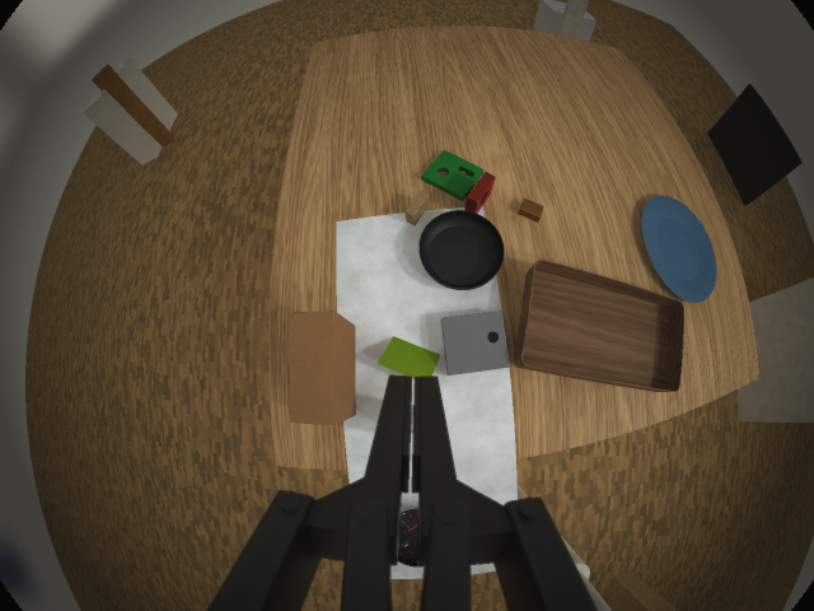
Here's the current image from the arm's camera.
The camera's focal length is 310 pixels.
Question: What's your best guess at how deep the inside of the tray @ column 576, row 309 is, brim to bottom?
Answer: around 1.8 in

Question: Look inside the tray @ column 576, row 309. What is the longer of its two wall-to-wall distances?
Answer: around 13.0 in

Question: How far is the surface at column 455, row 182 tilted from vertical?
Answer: around 90 degrees

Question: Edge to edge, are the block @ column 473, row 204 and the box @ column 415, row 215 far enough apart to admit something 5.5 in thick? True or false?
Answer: false

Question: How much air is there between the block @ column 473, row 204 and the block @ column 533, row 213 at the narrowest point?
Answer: around 2.4 in

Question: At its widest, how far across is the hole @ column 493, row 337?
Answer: around 0.7 in

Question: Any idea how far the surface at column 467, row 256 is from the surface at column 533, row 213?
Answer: around 6.0 in

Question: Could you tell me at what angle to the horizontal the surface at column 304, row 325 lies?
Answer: around 0 degrees

